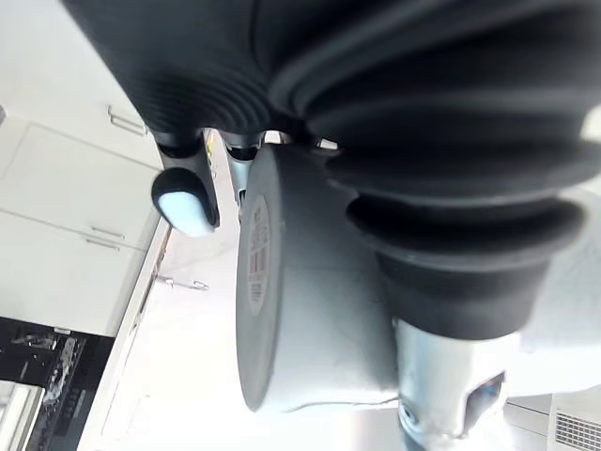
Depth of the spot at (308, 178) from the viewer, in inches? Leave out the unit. 3.2
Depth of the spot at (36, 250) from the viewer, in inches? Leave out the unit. 45.7
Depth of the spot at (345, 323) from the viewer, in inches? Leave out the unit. 2.9
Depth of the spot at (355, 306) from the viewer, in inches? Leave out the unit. 2.9
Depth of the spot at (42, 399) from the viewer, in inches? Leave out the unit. 44.8
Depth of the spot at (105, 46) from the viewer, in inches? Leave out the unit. 2.4
